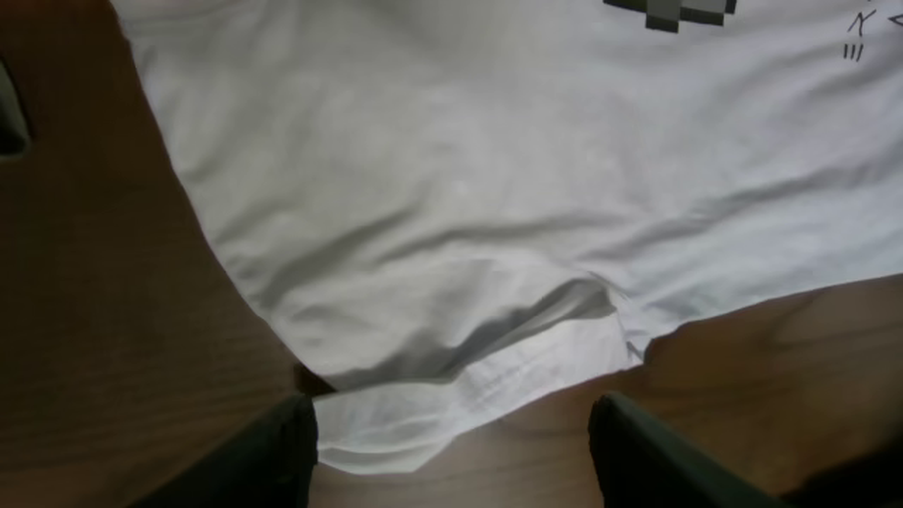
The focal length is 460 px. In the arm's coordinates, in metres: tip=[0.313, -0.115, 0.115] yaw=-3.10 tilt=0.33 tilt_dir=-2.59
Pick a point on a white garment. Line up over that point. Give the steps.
White garment: pixel (505, 182)
Where the gripper would land: (376, 250)
Offset right in the image ≈ 0.062 m
Offset up in the image ≈ 0.029 m
Image right, in the arm's axes = (cos(yaw), sin(yaw)) = (cos(-3.10), sin(-3.10)) = (-0.999, -0.042)
Image up, in the arm's axes = (-sin(yaw), cos(yaw)) = (0.042, -0.999)
Move = offset right * image right + offset up * image up = 0.062 * (-0.999, -0.042) + 0.029 * (0.042, -0.999) = (-0.061, -0.032) m
Target = tip + move = (0.313, -0.115) + (-0.061, -0.032) = (0.252, -0.147) m
Length of the move = sqrt((-0.061)^2 + (-0.032)^2) = 0.069 m
Already lined up (within 0.02 m)? 0.069 >= 0.02, so no
